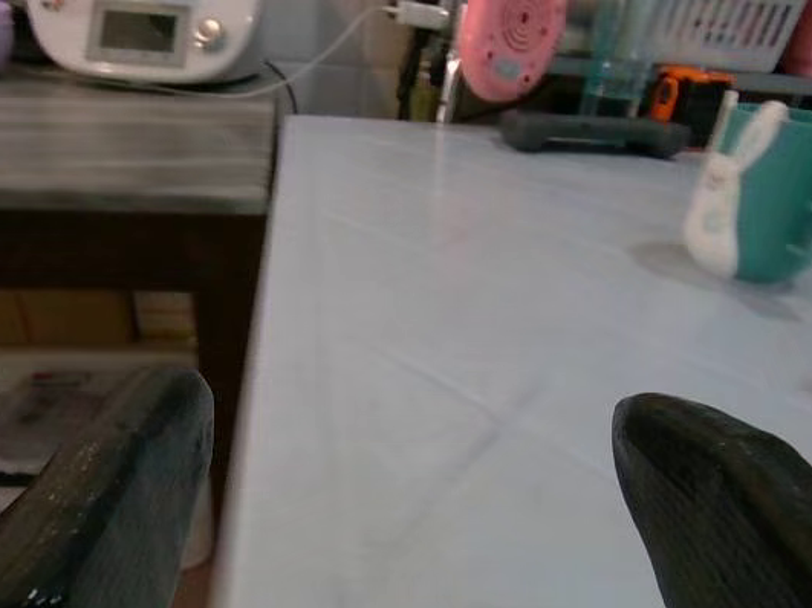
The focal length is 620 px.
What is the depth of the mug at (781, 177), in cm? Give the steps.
Real size: about 9.6 cm
Opposite edges: (762, 283), (794, 109)
Size in the image = sqrt((794 - 762)^2 + (283 - 109)^2) = 177 px
Distance = focal length * real size / size in the image = 620 * 9.6 / 177 = 33.6 cm
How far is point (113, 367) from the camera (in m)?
1.01
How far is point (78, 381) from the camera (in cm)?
98.6
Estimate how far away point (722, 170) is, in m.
0.35
